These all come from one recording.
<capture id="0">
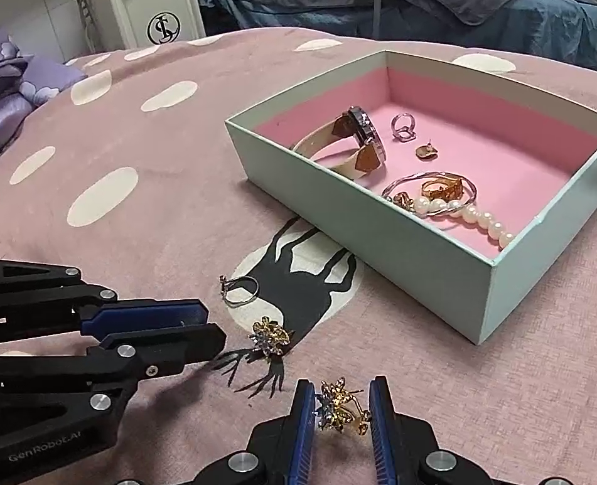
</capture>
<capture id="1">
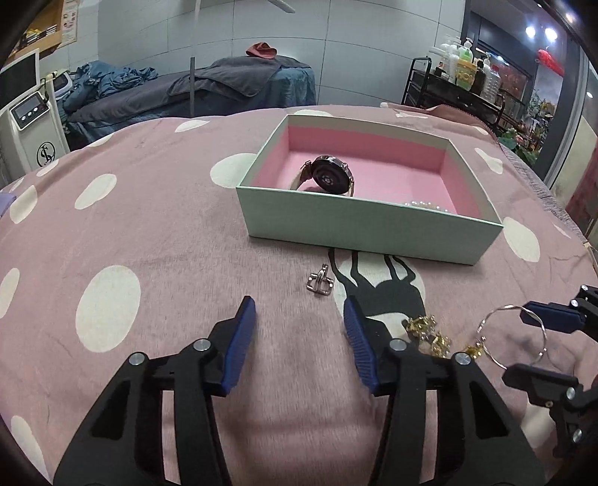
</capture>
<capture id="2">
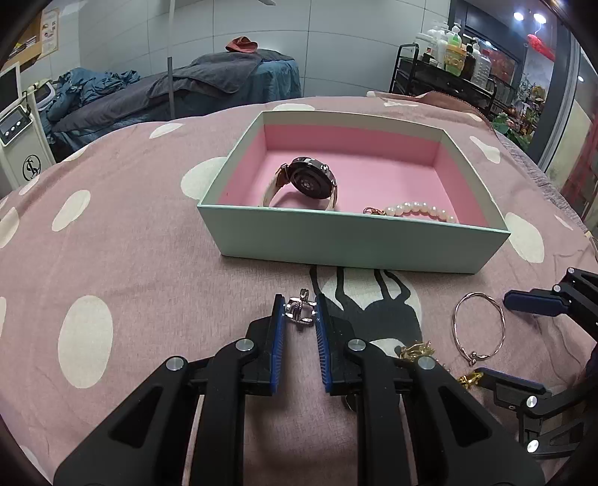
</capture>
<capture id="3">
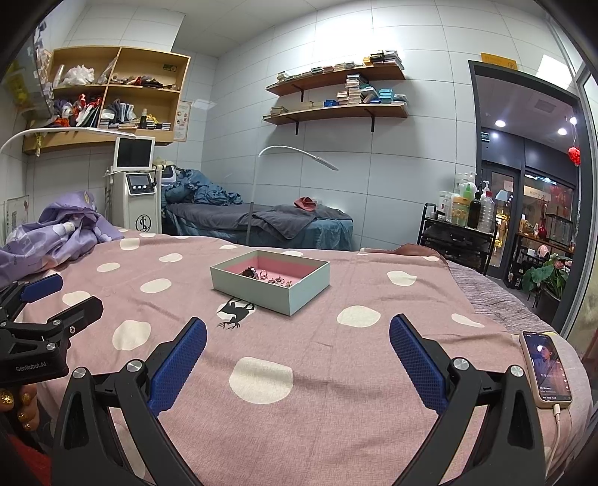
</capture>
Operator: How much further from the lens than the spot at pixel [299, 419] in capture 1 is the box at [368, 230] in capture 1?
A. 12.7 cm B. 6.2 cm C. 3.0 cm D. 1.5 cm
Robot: B.
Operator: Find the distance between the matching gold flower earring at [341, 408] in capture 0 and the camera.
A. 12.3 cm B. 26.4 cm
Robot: A.
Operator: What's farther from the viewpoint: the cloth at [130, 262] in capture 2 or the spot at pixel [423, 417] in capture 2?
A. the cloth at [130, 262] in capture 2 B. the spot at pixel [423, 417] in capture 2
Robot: A.
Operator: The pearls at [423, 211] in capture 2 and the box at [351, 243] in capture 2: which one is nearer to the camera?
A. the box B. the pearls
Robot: A.
